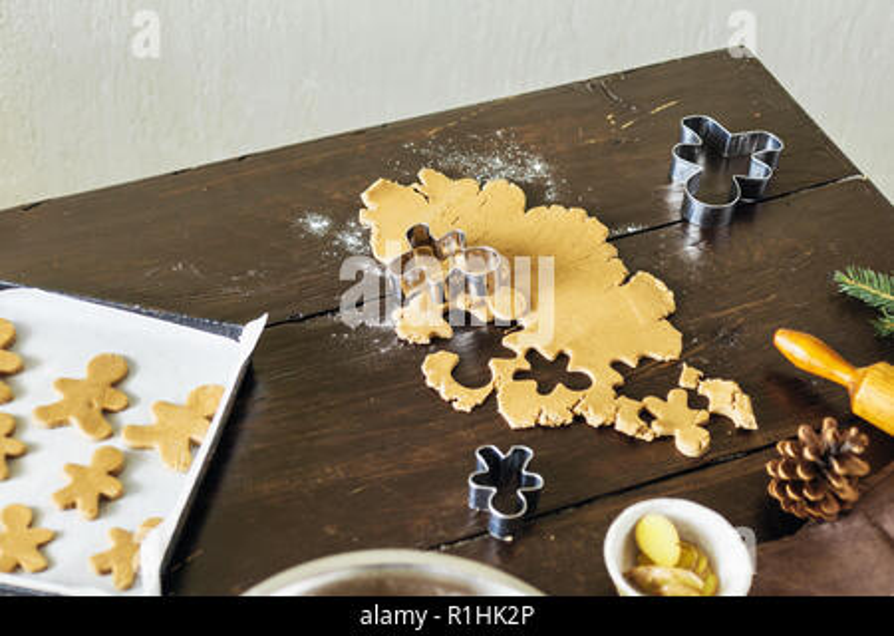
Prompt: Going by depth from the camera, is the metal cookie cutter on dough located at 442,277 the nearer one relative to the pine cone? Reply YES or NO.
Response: NO

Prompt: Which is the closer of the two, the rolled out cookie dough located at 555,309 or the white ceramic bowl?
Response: the white ceramic bowl

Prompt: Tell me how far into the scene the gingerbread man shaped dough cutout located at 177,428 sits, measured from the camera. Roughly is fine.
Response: 1160 millimeters

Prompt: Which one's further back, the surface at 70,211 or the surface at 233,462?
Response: the surface at 70,211

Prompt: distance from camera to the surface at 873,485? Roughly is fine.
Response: 1104 millimeters

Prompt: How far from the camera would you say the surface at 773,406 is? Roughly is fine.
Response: 1172 millimeters

